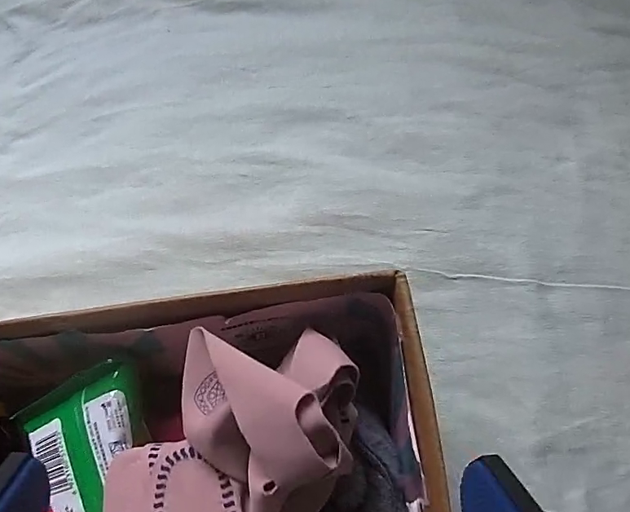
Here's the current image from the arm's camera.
- viewer distance to pixel (299,492): 15 cm
- pixel (365,217)–pixel (436,41) distance: 16 cm
- pixel (448,57) distance to camera: 34 cm
- 3D dist pixel (299,492) to pixel (448,57): 31 cm
- spatial distance pixel (599,491) to pixel (38,365): 31 cm
- farther of pixel (558,76) and pixel (599,491): pixel (558,76)
